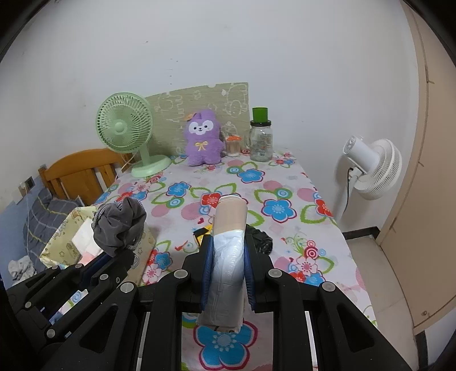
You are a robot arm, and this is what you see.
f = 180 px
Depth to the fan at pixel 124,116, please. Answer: Approx. 17.4 inches.
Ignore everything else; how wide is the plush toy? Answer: Approx. 4.7 inches.
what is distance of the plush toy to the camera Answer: Approx. 23.3 inches.
